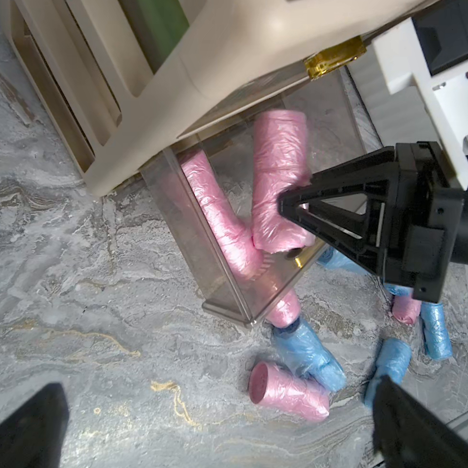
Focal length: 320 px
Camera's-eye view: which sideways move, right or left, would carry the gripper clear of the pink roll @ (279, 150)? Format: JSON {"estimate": "left"}
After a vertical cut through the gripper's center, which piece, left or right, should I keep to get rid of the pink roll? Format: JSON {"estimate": "left"}
